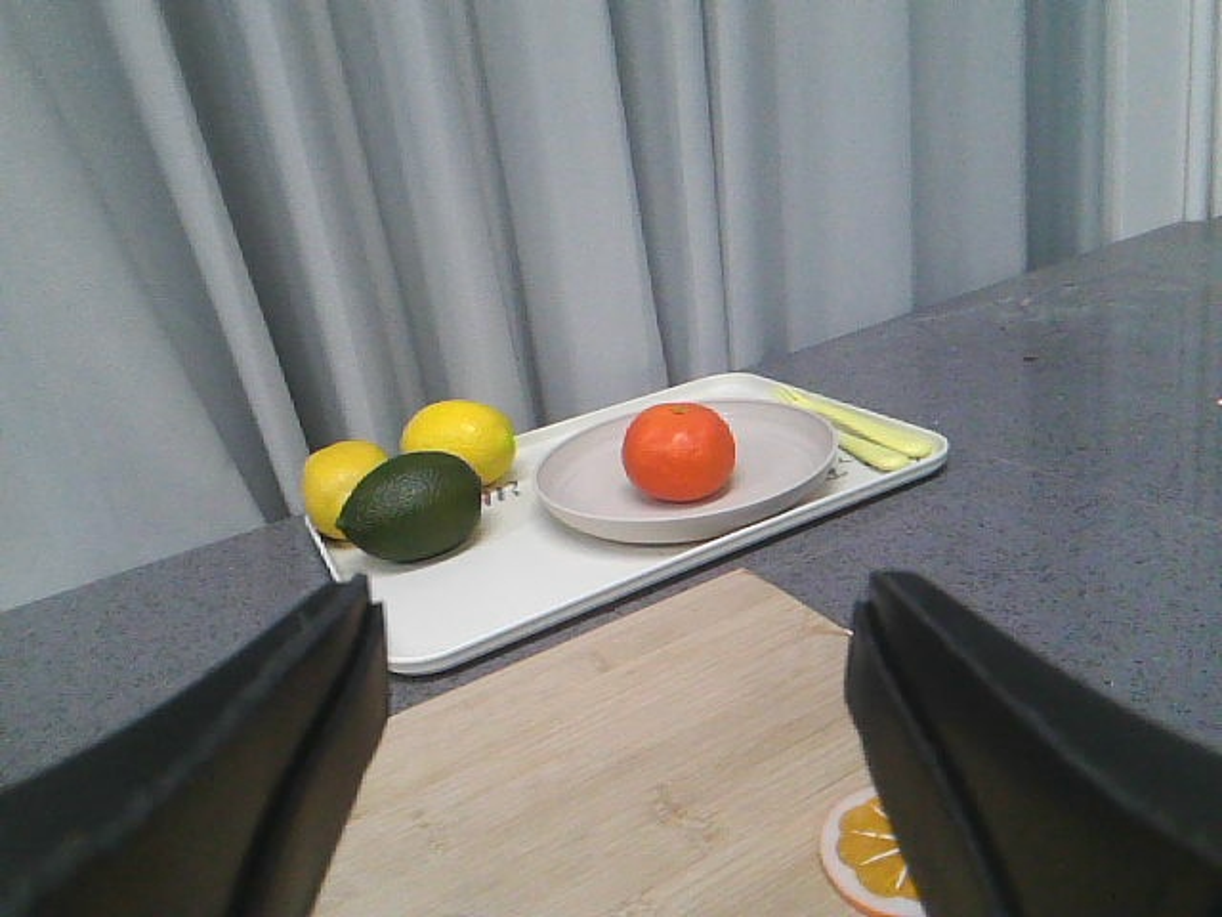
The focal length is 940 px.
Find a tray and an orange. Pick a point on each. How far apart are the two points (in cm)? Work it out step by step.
Tray: at (527, 574), depth ~ 53.7 cm
Orange: at (676, 453), depth ~ 56.1 cm
Difference in the image plane ~ 11.0 cm
Depth difference = 56.1 - 53.7 = 2.4 cm
Total distance = sqrt(difference in the image plane**2 + depth difference**2) = sqrt(11.0**2 + 2.4**2) = 11.3 cm
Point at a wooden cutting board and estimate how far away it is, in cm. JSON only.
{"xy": [655, 765], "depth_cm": 35.4}
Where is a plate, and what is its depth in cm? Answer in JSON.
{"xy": [787, 444], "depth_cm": 63.9}
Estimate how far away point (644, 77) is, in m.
0.765
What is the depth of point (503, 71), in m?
0.699
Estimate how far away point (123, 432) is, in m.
0.612
